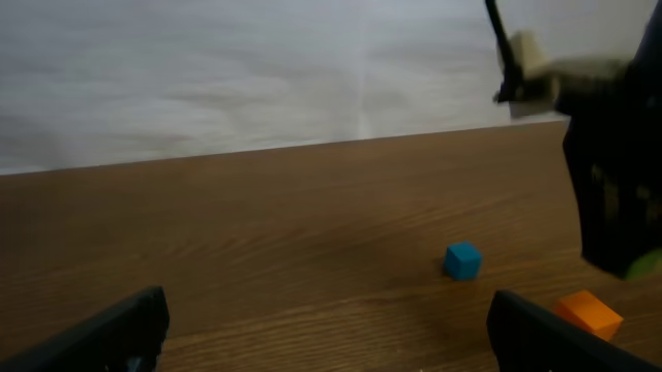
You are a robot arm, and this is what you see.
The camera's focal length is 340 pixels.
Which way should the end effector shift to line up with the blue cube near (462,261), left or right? right
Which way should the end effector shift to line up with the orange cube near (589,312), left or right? right
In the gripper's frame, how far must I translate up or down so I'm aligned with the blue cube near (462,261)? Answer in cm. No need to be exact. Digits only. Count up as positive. -14
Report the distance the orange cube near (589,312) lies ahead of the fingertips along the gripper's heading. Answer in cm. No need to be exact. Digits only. 10
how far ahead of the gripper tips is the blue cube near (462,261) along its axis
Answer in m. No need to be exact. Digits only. 0.20
